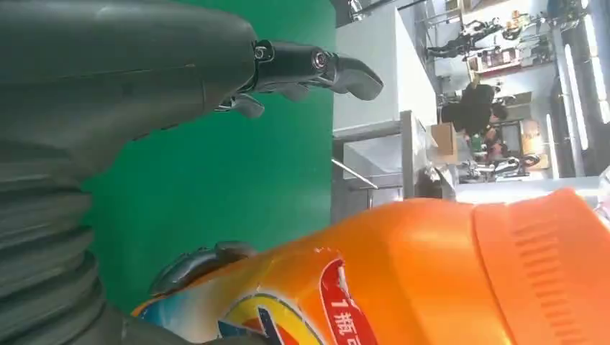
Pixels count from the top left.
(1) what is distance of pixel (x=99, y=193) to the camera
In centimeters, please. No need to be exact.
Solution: approx. 27 cm
